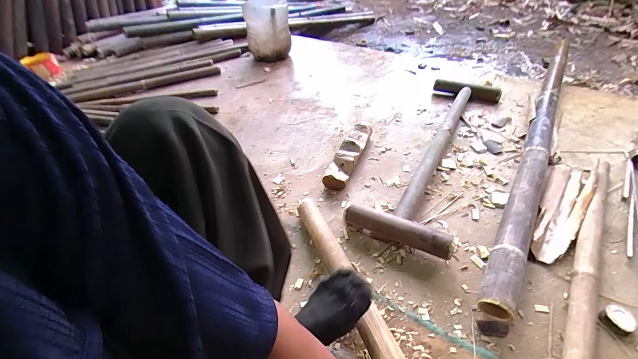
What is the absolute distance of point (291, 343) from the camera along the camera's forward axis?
27.0 cm

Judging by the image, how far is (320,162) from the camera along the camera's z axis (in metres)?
0.960

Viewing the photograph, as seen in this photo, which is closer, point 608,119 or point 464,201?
point 464,201

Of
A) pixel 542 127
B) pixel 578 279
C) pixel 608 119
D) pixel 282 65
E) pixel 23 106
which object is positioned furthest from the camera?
pixel 282 65

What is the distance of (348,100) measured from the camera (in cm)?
121.7

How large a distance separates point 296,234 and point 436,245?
1.093 feet

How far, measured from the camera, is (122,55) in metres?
1.686

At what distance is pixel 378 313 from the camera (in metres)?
0.519

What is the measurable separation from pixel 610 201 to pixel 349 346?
2.445 ft

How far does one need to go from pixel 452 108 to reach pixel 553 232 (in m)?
0.533

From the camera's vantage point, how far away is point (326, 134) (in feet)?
3.537

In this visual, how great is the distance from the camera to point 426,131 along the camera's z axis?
3.400 ft

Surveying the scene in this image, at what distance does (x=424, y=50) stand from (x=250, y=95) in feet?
4.490

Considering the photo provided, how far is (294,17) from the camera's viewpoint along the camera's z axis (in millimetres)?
1974

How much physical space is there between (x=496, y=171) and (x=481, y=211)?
0.593 ft

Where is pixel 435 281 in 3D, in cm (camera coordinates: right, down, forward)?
(25.5, 22.3, 64.4)

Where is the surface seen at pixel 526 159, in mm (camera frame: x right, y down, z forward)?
(569, -56, 810)

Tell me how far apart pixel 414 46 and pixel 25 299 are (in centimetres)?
232.4

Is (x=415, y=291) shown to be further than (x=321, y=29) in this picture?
No

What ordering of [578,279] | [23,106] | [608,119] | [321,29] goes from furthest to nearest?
[321,29] → [608,119] → [578,279] → [23,106]

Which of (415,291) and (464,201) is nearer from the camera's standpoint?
(415,291)

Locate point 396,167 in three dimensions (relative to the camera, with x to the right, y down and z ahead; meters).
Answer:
(0.242, -0.037, 0.918)

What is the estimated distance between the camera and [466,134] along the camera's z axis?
1009mm
